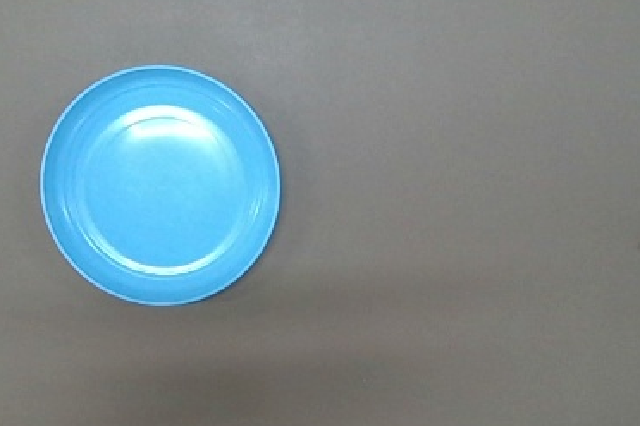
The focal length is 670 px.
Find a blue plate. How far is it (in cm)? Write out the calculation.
Pixel: (159, 182)
Edge pixels: (122, 71), (198, 299)
Span in pixels = sqrt((198 - 122)^2 + (299 - 71)^2) = 240 px
Actual span: about 19.7 cm
Distance from the camera = focal length * actual span / span in pixels = 670 * 19.7 / 240 = 55.0 cm
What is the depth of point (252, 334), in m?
0.58
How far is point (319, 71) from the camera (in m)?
0.56
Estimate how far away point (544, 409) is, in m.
0.59
